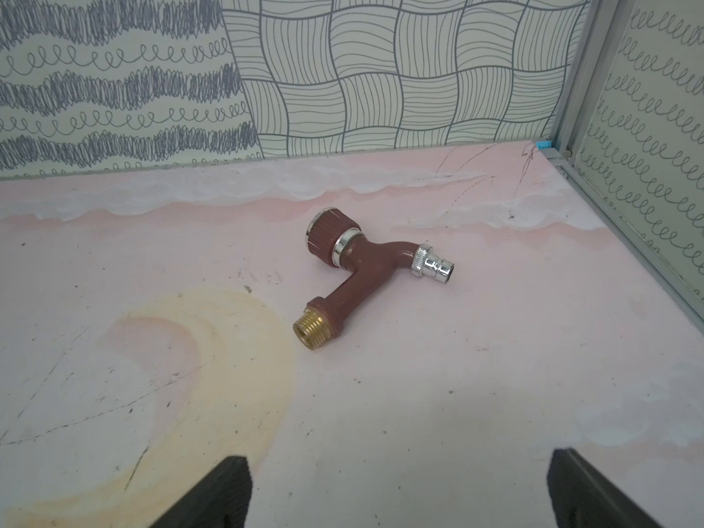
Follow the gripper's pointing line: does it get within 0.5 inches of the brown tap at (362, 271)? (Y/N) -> N
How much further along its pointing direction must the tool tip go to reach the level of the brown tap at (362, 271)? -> 143 millimetres
